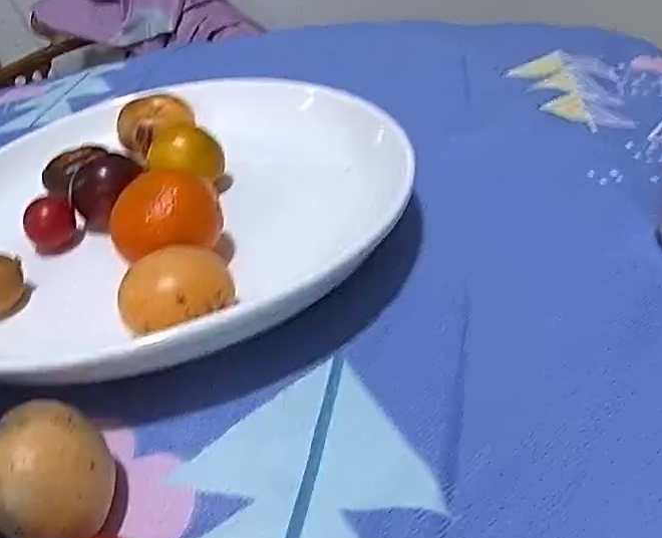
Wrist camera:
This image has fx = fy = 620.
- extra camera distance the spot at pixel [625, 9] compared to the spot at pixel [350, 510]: 1014 mm
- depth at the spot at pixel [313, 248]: 262 mm
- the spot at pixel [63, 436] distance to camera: 152 mm
